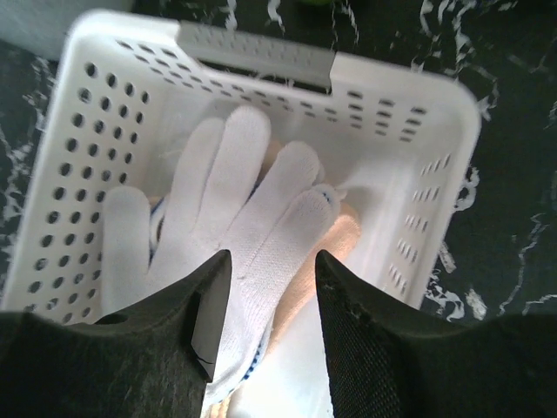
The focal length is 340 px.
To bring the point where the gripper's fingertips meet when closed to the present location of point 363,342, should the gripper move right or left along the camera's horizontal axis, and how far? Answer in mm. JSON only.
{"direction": "right", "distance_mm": 20}

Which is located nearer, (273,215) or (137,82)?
(273,215)

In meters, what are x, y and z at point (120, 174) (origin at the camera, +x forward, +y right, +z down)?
(0.245, -0.115, -0.028)

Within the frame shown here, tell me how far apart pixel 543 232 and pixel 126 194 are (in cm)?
26.1

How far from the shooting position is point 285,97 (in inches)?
7.82

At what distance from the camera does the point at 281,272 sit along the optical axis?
20.1 cm

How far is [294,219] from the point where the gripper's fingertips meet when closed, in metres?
0.050

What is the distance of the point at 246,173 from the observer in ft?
0.649

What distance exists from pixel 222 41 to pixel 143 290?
162 mm

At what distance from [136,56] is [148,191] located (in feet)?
0.319

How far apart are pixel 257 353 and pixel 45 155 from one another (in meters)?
0.167

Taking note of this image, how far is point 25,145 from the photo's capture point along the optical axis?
29.7 centimetres

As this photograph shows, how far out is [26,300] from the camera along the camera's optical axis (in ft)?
0.672

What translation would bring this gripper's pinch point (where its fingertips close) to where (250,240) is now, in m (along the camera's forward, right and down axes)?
(0.049, -0.014, -0.003)

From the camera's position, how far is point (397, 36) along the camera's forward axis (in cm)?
22.2

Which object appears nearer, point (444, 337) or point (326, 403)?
point (444, 337)

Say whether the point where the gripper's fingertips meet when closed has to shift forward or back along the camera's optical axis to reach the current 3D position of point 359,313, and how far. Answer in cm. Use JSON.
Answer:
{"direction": "back", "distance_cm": 7.0}

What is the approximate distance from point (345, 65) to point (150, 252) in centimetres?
16.6

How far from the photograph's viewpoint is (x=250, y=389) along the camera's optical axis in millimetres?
240

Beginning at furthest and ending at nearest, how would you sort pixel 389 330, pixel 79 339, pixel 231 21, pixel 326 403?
pixel 231 21, pixel 326 403, pixel 389 330, pixel 79 339

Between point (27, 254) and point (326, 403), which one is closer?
point (27, 254)

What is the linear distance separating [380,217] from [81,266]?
20.8 cm

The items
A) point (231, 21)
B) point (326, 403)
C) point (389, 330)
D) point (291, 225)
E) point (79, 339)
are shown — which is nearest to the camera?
point (79, 339)

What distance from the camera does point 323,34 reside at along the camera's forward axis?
0.768 feet

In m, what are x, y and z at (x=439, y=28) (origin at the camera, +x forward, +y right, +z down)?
(0.216, 0.102, -0.118)

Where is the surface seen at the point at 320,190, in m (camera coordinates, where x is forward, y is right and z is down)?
(0.194, 0.024, -0.013)

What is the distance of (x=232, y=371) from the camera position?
20.2cm
